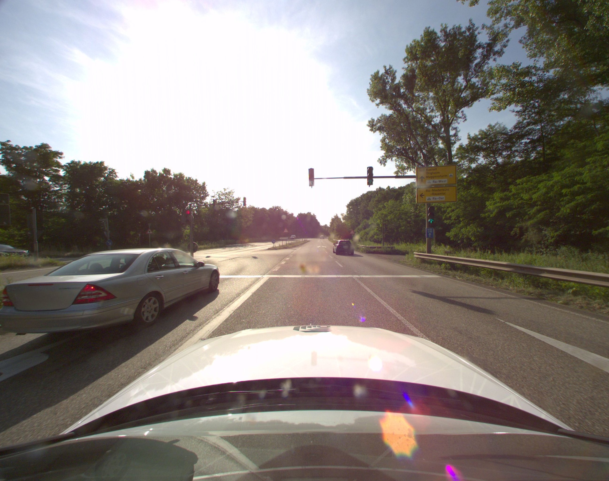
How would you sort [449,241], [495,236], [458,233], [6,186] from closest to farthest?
1. [495,236]
2. [458,233]
3. [449,241]
4. [6,186]

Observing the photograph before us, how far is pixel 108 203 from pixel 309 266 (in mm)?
39750

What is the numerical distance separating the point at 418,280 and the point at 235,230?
54.4 metres

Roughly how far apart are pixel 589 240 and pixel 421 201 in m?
17.0

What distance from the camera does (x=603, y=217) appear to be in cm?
1639

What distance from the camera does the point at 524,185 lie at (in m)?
17.9

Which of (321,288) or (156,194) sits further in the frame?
(156,194)

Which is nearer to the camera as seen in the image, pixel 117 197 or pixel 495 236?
pixel 495 236

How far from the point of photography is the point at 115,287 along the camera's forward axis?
3.59m

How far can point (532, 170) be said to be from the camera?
31.7 metres

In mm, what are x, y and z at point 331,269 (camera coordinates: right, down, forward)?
(1139, 1491, 11243)

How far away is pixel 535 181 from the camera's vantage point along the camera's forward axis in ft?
57.6

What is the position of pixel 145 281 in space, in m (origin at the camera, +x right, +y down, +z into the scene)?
(-2.92, 0.74, 4.08)

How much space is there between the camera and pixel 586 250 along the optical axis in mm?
17009

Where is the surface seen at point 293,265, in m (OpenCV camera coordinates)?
(-0.88, 1.51, 13.36)

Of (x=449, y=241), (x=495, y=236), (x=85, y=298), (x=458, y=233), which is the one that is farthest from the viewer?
(x=449, y=241)

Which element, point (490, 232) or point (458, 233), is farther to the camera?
point (458, 233)

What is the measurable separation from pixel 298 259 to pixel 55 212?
4400 centimetres

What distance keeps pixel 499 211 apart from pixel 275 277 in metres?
25.5

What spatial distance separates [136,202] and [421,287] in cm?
4458

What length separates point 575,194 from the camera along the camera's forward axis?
15.1 m

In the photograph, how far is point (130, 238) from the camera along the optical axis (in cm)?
3949

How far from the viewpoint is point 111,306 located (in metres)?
3.44
